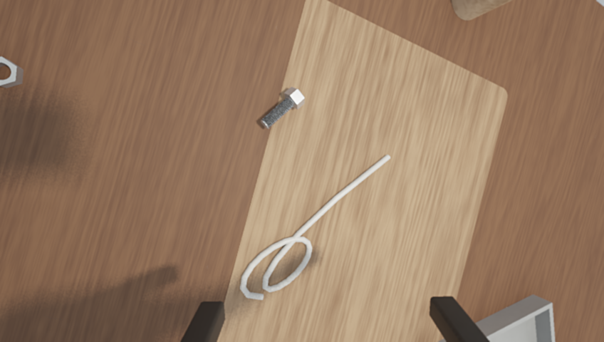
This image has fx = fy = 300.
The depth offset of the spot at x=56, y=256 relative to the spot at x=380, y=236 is -2.8 inches.
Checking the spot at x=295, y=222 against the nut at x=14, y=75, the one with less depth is the nut at x=14, y=75.
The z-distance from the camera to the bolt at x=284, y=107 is 7.9 inches.
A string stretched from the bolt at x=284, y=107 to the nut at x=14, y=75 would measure 5.7 inches.
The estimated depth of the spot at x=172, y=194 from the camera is 7.5 inches.
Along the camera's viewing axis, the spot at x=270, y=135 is 8.2 inches out.
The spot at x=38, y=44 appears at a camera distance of 6.4 inches.
